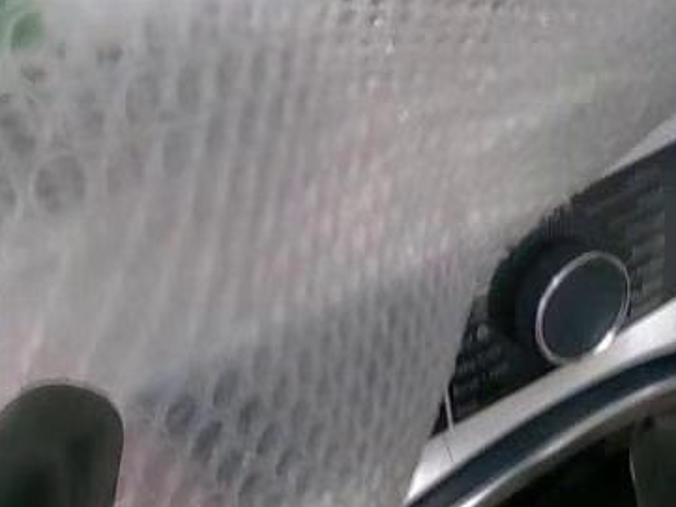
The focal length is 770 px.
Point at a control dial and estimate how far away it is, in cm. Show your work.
Pixel: (560, 298)
Edge pixels: (529, 344), (593, 247)
Apparent size = sqrt((593 - 529)^2 + (344 - 247)^2) = 116 px
Physical size: about 4.8 cm
Distance from the camera = focal length * physical size / apparent size = 770 * 4.8 / 116 = 31.9 cm
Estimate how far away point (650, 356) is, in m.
0.42
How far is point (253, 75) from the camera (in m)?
0.14
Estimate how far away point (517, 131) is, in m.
0.23
